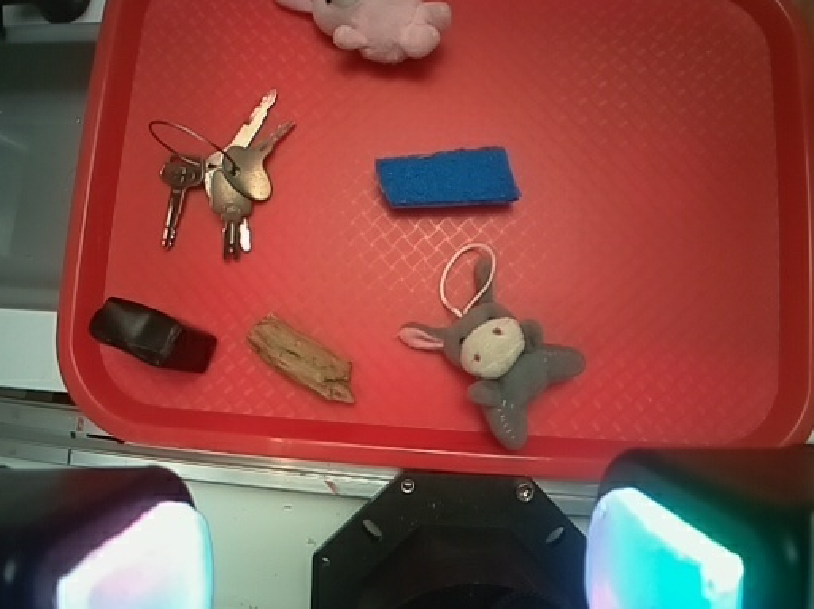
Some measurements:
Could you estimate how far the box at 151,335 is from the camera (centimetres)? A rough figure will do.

24 cm

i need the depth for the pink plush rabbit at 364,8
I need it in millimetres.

269 mm

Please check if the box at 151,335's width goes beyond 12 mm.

yes

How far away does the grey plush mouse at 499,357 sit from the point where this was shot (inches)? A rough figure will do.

9 in

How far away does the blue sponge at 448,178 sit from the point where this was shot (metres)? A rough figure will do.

0.27 m

